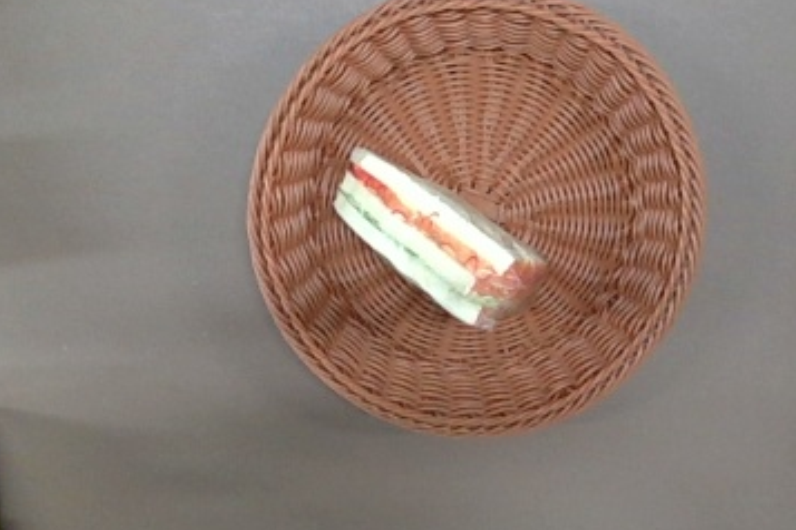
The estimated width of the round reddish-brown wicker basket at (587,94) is 291 mm.
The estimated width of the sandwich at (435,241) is 57 mm.
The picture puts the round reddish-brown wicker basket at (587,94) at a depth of 579 mm.
